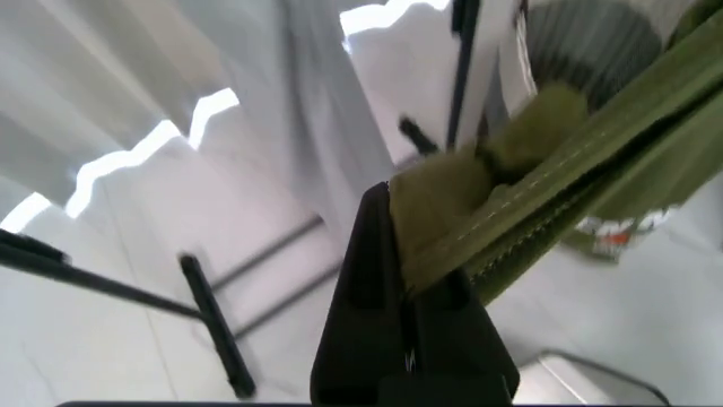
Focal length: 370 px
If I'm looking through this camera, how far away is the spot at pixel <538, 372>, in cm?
Looks like 57.2 cm.

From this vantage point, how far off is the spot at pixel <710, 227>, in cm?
Looks like 86.3 cm.

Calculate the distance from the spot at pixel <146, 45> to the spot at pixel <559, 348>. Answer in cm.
It's about 124.8 cm.

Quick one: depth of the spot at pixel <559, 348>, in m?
The camera is 0.793 m from the spot at pixel <559, 348>.

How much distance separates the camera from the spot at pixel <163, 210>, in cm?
Maybe 107.3 cm.

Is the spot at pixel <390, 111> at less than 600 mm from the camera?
No

